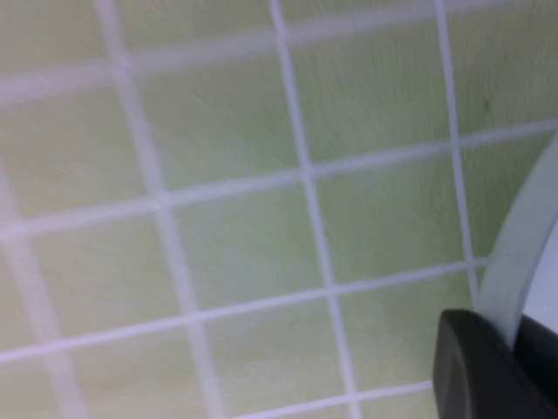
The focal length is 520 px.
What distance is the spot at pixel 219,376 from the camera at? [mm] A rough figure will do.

188

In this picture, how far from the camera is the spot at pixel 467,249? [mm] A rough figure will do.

182

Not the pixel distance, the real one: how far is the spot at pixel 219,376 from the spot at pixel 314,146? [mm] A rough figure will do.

88

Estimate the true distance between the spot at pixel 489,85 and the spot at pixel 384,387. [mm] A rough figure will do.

110

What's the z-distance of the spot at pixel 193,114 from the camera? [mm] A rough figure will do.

170

